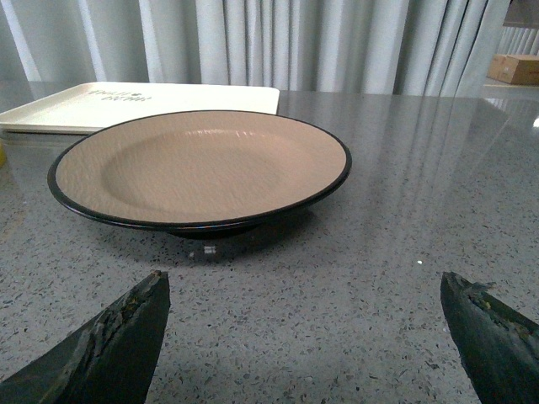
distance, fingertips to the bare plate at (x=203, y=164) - 227 millimetres
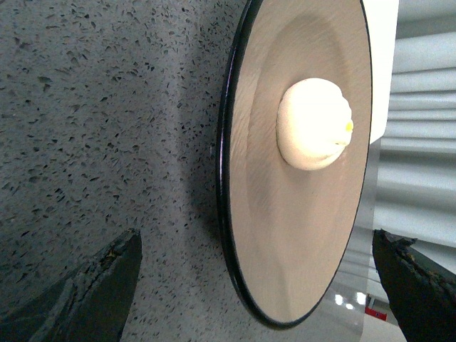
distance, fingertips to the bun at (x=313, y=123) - 89 millimetres
